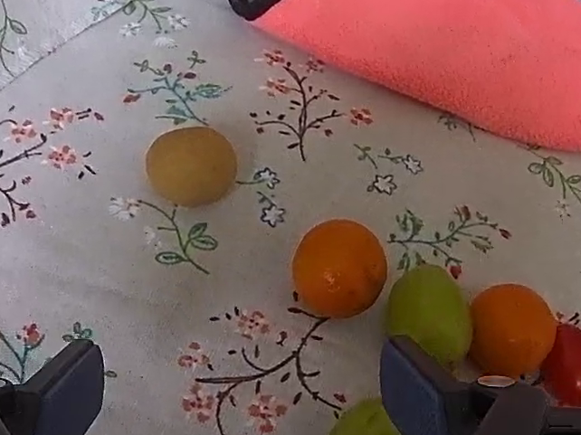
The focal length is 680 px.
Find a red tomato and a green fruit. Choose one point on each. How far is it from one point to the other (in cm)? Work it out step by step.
Red tomato: pixel (573, 365), depth ≈ 20.4 cm
Green fruit: pixel (427, 308), depth ≈ 20.2 cm
Offset across the image ≈ 5.8 cm
Depth offset = 20.4 − 20.2 = 0.2 cm
Distance = √(offset across the image² + depth offset²) = √(5.8² + 0.2²) = 5.8 cm
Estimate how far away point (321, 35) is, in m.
0.277
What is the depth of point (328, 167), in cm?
25.6
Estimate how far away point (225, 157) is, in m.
0.228
